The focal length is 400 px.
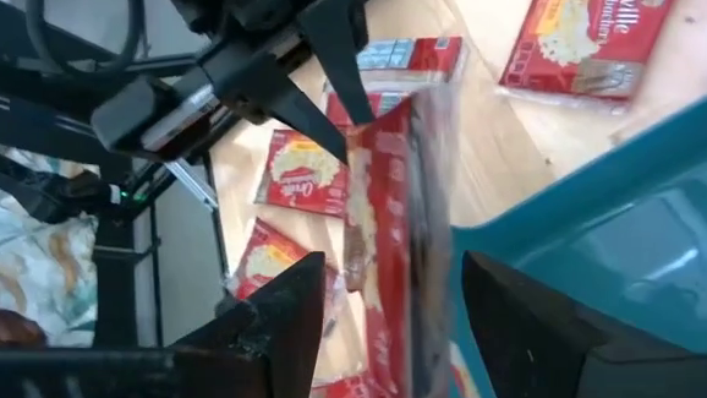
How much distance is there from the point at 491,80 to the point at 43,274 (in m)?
2.278

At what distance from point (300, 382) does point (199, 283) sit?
2.079m

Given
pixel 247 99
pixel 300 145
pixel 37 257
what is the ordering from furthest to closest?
pixel 37 257
pixel 300 145
pixel 247 99

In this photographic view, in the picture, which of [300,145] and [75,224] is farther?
[75,224]

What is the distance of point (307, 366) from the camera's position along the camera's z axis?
0.083 metres

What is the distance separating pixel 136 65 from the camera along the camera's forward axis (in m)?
0.489

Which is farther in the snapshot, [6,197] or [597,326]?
[6,197]

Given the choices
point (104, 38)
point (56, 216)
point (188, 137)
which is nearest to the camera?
point (188, 137)

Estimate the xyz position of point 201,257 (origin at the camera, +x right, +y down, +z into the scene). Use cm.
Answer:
(-77.5, 29.9, 201.1)

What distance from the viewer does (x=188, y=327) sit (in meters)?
1.963

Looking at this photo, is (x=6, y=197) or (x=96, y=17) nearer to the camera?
(x=6, y=197)

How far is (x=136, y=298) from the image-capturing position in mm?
2197

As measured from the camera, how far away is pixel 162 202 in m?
2.382

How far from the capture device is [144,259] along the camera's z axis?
2317 mm

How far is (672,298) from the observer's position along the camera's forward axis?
0.261 meters

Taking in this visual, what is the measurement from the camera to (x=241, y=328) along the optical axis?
0.063 m

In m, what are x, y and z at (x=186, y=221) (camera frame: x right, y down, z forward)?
(-0.916, 0.121, 2.167)

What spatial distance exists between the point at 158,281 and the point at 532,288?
8.100 feet

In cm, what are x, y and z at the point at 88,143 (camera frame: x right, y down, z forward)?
(-160.0, -33.2, 237.2)

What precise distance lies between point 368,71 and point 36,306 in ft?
6.937

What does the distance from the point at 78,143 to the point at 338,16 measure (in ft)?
8.887

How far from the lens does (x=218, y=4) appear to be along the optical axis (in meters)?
0.171

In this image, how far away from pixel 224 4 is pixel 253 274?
14.92 inches
